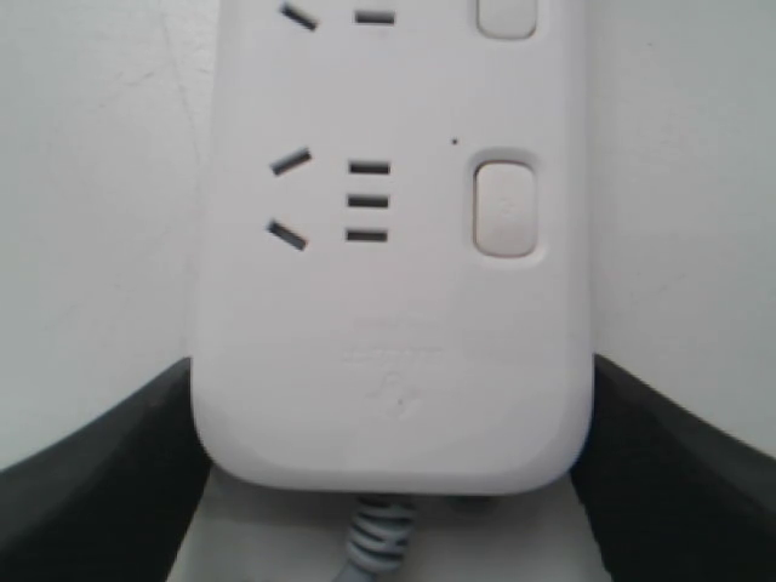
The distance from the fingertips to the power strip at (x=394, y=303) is 1.2in.
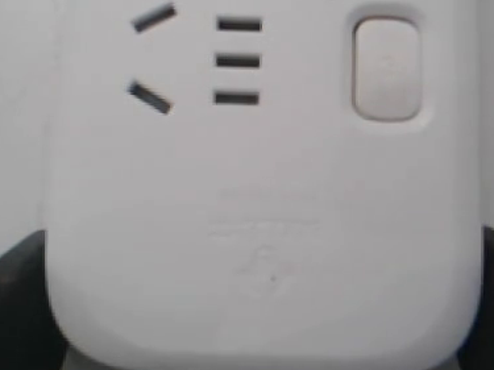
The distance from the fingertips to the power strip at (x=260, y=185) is 1.1in.
